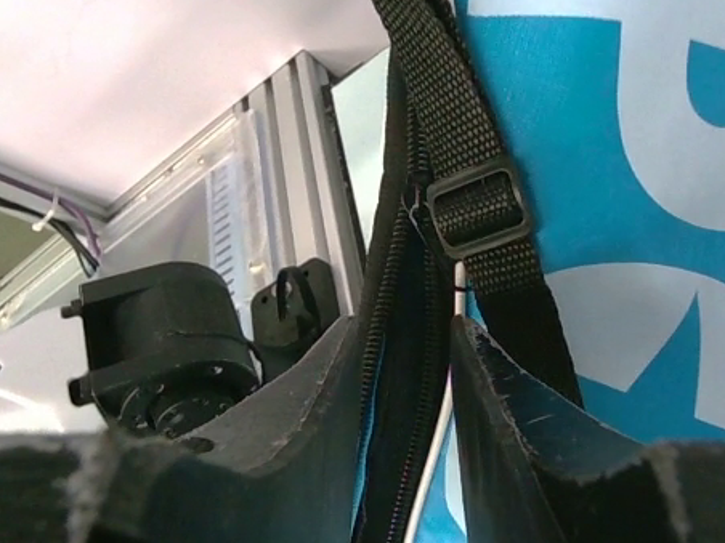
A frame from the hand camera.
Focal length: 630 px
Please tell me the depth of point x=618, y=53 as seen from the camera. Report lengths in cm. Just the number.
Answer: 14.8
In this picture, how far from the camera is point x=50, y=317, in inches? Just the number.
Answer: 11.6
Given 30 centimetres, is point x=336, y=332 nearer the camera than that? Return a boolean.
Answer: True
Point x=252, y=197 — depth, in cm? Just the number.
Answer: 51.3
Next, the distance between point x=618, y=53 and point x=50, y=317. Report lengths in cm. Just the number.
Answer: 26.2
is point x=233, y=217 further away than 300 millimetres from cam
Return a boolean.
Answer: True
